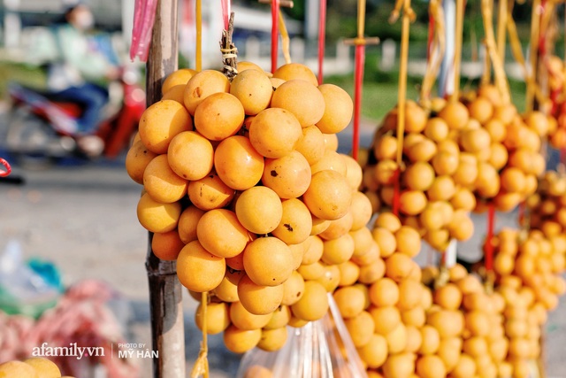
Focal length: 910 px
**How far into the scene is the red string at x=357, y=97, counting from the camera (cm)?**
75.3 cm

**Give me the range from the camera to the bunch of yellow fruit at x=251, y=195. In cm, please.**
53.5 cm

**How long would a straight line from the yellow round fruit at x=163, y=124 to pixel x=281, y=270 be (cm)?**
11.3 cm

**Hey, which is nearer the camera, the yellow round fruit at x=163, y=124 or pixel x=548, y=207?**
The yellow round fruit at x=163, y=124

